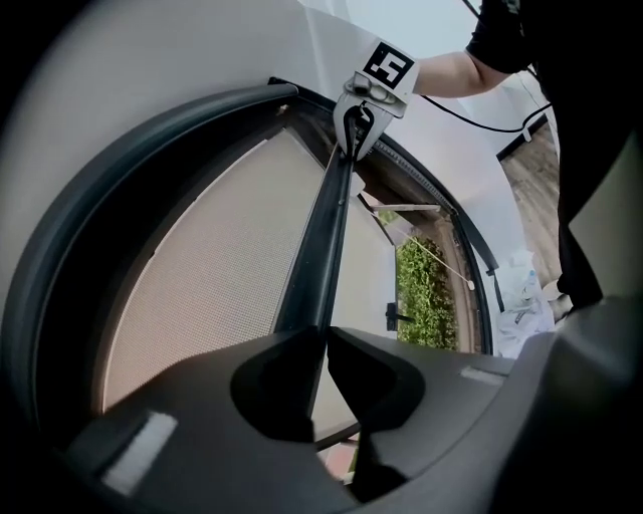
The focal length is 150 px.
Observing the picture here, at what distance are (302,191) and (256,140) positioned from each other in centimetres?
17.9

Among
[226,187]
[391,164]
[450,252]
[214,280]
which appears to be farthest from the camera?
[450,252]

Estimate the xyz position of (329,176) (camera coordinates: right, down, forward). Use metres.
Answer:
(0.009, -0.096, 0.173)

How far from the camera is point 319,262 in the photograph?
0.426 ft

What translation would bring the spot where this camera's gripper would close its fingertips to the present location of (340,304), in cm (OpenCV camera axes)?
(4.3, 8.3, 29.1)

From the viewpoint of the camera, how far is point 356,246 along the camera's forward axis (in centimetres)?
53.5

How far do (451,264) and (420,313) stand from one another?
3803 millimetres

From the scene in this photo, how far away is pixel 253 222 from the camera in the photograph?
0.280m

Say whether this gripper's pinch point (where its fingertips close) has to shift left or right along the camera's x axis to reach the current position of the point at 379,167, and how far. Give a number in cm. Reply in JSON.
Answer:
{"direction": "right", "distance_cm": 20.7}

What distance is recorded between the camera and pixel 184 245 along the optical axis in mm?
182

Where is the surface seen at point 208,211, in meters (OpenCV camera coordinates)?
(-0.193, -0.075, 0.220)

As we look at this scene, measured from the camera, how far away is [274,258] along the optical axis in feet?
0.968

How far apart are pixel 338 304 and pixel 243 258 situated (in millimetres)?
265

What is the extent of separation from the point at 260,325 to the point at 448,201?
0.805 metres

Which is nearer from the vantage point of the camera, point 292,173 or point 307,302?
point 307,302

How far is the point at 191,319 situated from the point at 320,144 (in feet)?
1.944

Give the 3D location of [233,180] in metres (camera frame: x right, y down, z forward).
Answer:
(-0.177, -0.151, 0.264)

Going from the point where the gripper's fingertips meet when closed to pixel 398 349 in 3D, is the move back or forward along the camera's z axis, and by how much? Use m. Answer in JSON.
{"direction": "back", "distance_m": 0.049}

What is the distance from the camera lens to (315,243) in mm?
134

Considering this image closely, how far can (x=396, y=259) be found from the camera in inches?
31.09

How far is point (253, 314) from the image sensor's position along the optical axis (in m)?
0.236

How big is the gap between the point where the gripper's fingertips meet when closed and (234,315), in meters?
0.184

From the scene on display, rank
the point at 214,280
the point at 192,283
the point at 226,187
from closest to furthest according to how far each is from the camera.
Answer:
1. the point at 192,283
2. the point at 214,280
3. the point at 226,187

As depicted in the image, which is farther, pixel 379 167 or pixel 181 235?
pixel 379 167

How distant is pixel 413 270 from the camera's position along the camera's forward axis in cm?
359.0

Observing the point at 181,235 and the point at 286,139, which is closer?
the point at 181,235

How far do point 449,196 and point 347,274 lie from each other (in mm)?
578
